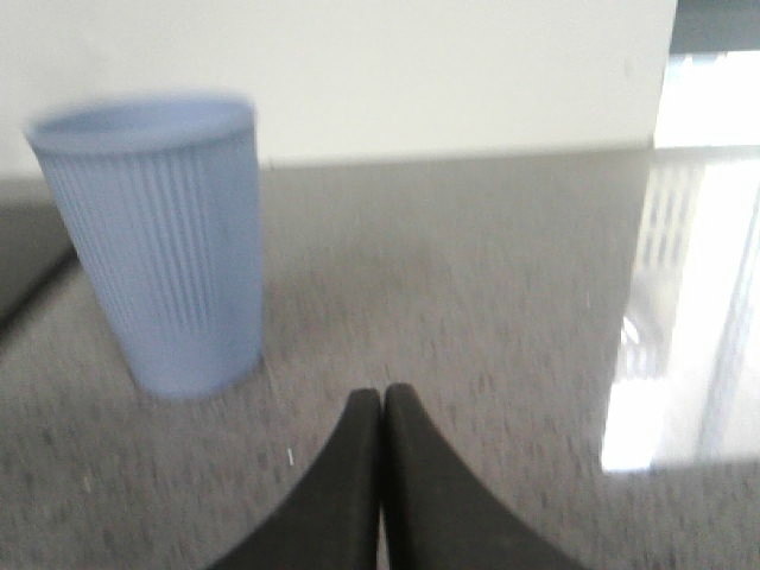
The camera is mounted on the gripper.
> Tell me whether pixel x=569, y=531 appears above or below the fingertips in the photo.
below
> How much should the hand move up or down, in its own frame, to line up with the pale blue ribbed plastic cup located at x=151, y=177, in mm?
up: 32 millimetres
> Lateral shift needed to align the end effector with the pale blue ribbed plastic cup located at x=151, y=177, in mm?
left: 77 millimetres
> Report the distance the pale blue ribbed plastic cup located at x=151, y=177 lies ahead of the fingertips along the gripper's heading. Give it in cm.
around 9.6 centimetres
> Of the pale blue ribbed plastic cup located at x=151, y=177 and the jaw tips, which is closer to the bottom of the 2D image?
the jaw tips
